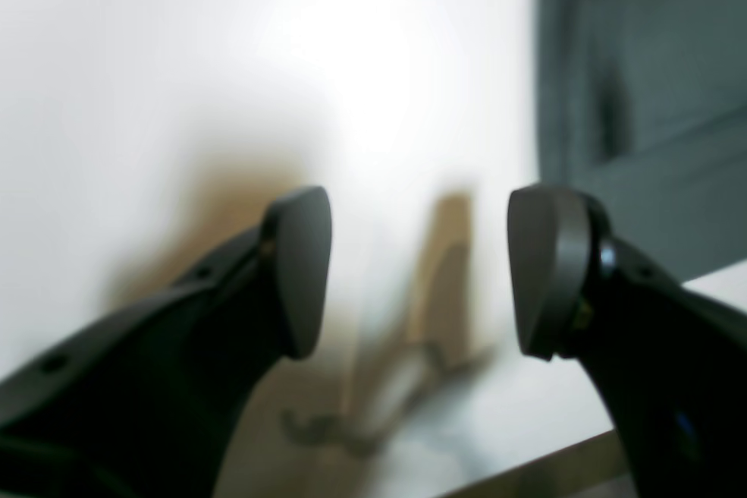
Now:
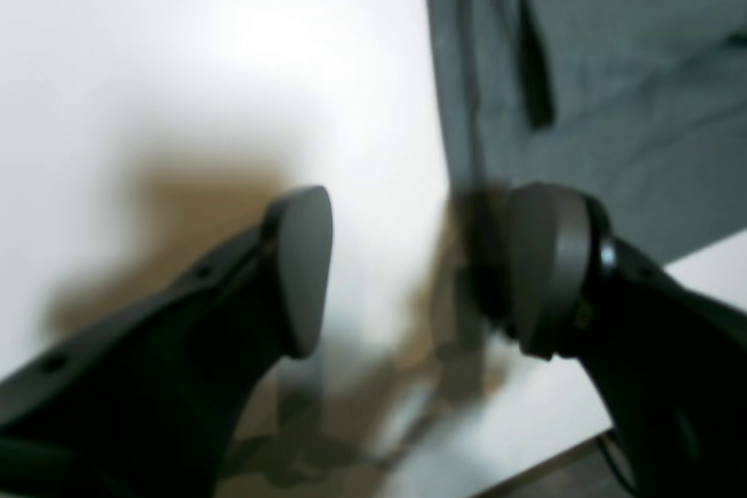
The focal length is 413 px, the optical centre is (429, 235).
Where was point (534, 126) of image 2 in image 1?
[607, 157]
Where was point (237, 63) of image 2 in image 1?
[385, 123]
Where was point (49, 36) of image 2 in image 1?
[270, 111]
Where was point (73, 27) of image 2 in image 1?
[285, 104]
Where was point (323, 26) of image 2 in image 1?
[444, 94]
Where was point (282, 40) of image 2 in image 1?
[416, 105]
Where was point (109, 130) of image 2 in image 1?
[300, 171]
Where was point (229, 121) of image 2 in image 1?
[377, 163]
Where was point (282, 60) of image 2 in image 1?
[415, 119]
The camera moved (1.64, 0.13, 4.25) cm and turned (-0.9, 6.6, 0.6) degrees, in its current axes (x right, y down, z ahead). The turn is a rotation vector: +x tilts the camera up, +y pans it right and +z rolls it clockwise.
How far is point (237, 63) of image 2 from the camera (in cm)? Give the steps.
Match in image 1: (385, 123)
Lens distortion: small
Corrected for the turn = (385, 123) rotated by (0.9, -6.6, -0.6) degrees = (335, 114)
Shift in x = 335 − 237 = 98 px
Pixels from centre = 335 − 429 = -94 px
Depth = (focal length × move right − pixels from centre × move ahead) / shift = (413 × 1.64 − (-94) × 4.25) / 98 = (677.32 − (-399.5)) / 98 = 1076.82 / 98 = 11.0 cm
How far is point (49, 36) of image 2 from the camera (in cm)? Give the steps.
Match in image 1: (270, 111)
Lens distortion: too large to triangulate
Depth ≈ 9.6 cm
